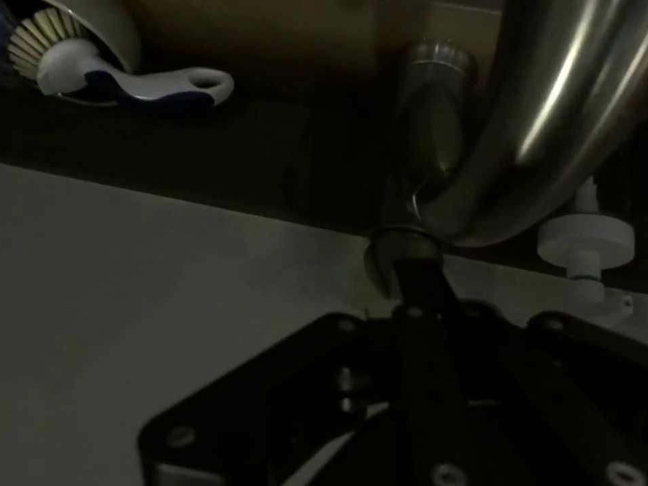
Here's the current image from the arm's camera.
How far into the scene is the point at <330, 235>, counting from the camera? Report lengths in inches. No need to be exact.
17 in
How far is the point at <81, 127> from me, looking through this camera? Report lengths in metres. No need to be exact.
0.44 m
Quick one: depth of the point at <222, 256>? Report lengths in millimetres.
423 mm
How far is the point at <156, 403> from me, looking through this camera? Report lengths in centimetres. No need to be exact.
39 cm
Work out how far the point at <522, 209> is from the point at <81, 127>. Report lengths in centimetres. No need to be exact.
41 cm
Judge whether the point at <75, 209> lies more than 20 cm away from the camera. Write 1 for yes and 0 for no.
1
